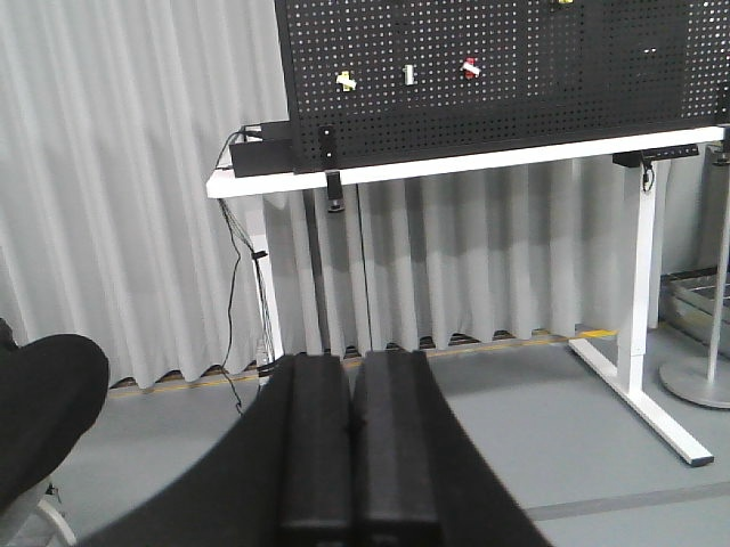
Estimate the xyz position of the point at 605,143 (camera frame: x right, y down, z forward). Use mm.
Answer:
(537, -225, 1212)

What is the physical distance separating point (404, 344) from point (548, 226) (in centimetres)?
67.2

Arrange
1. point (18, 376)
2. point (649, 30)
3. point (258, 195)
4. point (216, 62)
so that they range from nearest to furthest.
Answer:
point (18, 376) < point (649, 30) < point (258, 195) < point (216, 62)

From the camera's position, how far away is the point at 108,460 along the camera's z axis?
1680 mm

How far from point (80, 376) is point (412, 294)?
131.5 cm

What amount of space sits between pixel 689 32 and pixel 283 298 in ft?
4.617

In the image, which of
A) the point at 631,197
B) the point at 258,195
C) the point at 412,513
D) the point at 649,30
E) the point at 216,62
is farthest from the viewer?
the point at 216,62

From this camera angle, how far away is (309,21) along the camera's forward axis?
108.4 centimetres

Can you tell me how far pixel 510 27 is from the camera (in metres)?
1.133

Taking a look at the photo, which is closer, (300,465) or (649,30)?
(300,465)

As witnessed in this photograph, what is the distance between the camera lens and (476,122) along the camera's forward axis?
1180 millimetres

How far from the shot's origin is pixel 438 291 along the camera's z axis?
202.6cm

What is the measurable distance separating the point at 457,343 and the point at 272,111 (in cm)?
108.7

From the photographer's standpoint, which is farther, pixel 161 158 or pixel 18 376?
pixel 161 158

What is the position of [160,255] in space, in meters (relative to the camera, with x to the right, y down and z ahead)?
(-0.647, 0.025, 1.895)

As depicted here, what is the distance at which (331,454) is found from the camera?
85 millimetres

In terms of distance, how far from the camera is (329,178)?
114.6cm

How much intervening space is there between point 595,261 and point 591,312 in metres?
0.211

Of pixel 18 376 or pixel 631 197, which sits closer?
pixel 18 376

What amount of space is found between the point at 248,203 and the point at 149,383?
0.983 metres

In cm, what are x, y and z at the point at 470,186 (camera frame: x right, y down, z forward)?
(40.1, -21.3, 193.2)

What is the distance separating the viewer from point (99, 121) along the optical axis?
1791 mm

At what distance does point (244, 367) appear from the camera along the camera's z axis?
2096 millimetres
